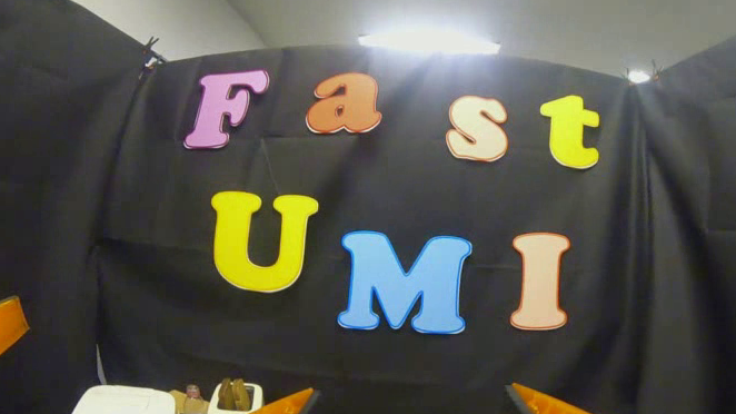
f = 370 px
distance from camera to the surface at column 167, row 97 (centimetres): 113.3
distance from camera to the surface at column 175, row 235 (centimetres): 100.9
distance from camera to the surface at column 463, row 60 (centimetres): 110.2
